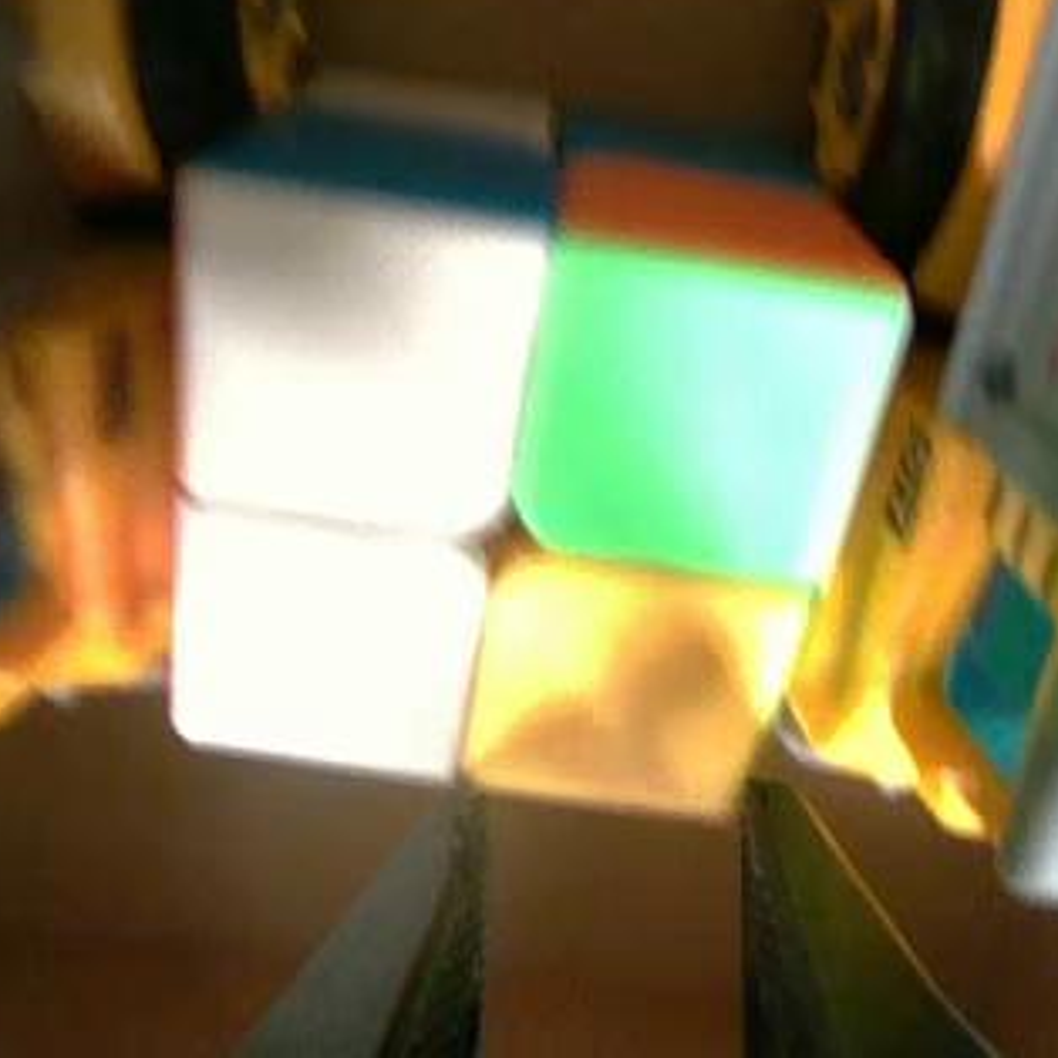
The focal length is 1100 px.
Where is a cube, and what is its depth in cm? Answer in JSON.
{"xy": [722, 321], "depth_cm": 7.5}
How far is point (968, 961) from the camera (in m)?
0.176
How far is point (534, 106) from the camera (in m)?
0.111
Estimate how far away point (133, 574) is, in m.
0.098
